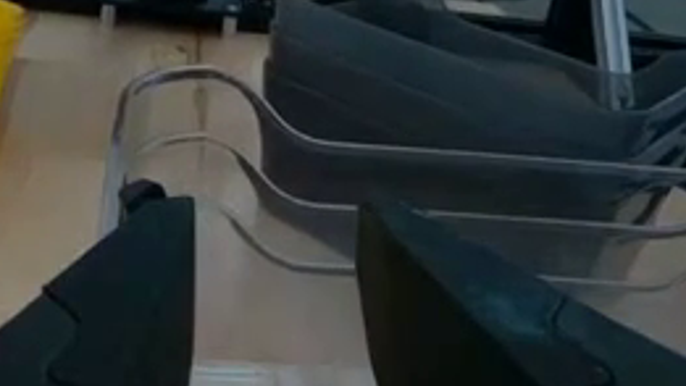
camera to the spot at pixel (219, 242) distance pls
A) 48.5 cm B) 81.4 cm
A

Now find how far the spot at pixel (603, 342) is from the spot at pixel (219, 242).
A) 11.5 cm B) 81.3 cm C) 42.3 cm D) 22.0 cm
C

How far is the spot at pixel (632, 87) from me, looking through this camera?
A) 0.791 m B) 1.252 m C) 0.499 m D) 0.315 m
C

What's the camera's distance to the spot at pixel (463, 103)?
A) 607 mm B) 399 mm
B

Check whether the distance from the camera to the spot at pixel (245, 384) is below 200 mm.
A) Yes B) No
B

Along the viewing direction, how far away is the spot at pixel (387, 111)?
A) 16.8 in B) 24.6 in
A

